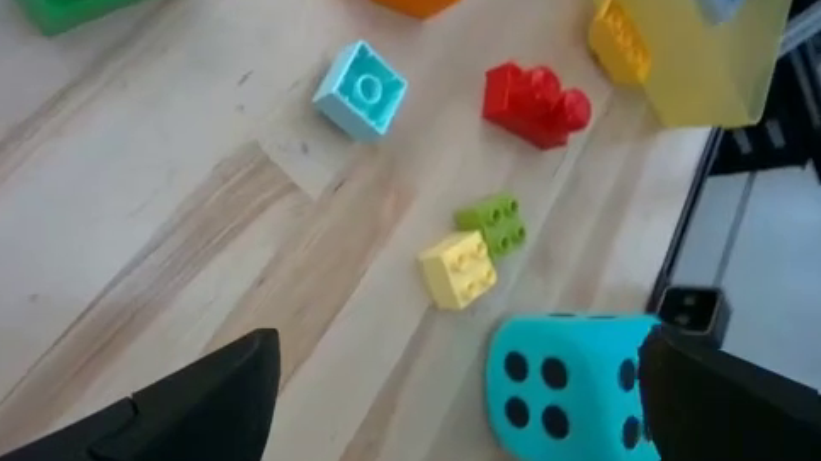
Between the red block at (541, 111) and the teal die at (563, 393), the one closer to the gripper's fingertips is the teal die.
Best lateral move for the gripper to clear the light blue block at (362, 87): right.
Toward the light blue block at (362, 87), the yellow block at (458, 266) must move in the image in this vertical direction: up.
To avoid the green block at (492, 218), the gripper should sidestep left.
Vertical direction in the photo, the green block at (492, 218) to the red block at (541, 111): up.
